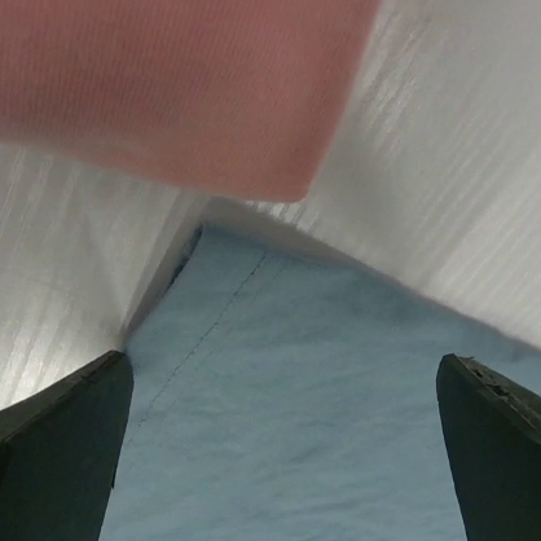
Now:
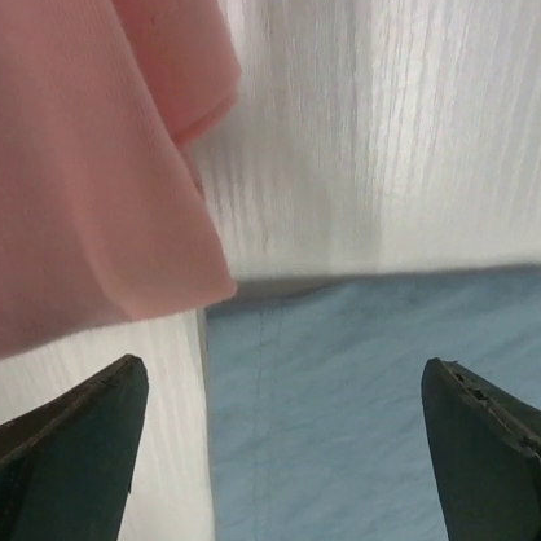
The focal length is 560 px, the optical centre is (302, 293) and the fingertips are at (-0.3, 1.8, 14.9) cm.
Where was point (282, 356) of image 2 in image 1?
[244, 320]
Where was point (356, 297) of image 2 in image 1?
[352, 287]
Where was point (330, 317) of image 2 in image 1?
[315, 298]
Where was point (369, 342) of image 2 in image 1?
[332, 344]
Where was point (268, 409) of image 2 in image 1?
[186, 378]
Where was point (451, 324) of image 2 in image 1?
[415, 359]
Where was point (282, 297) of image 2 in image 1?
[292, 250]
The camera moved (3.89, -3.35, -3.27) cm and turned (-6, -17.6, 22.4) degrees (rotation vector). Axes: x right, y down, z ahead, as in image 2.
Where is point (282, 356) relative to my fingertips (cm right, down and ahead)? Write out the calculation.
In image 1: (244, 320)
Lens distortion: small
Corrected for the turn = (244, 320) rotated by (6, 17.6, -22.4) degrees = (417, 249)
Disparity in x = 417 - 282 = 135 px
Pixels from centre = 417 - 302 = 115 px
Depth = (focal length · move right - pixels from centre · move ahead) / disparity = (560 · 3.89 - 115 · (-3.27)) / 135 = (2178.4 - (-376.05)) / 135 = 2554.45 / 135 = 18.9 cm
Right of the camera = (x - centre x) · depth / focal length = (282 - 302) · 18.9 / 560 = -0.7 cm
Down from the camera = (y - centre y) · depth / focal length = (356 - 293) · 18.9 / 560 = 2.1 cm
From the fingertips = (right, down, depth) - fingertips = (-0.7, 2.1, 18.9) - (-0.3, 1.8, 14.9) = (-0.4, 0.3, 4.0) cm
Would the fingertips close on that exact spot? no
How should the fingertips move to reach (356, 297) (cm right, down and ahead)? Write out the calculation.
In image 1: (352, 287)
Lens distortion: small
Corrected for the turn = (352, 287) rotated by (6, 17.6, -22.4) degrees = (514, 171)
Disparity in x = 514 - 356 = 158 px
Pixels from centre = 514 - 302 = 212 px
Depth = (focal length · move right - pixels from centre · move ahead) / disparity = (560 · 3.89 - 212 · (-3.27)) / 158 = (2178.4 - (-693.24)) / 158 = 2871.64 / 158 = 18.2 cm
Right of the camera = (x - centre x) · depth / focal length = (356 - 302) · 18.2 / 560 = 1.8 cm
Down from the camera = (y - centre y) · depth / focal length = (297 - 293) · 18.2 / 560 = 0.1 cm
From the fingertips = (right, down, depth) - fingertips = (1.8, 0.1, 18.2) - (-0.3, 1.8, 14.9) = (2.1, -1.7, 3.3) cm
Would the fingertips close on that exact spot? no
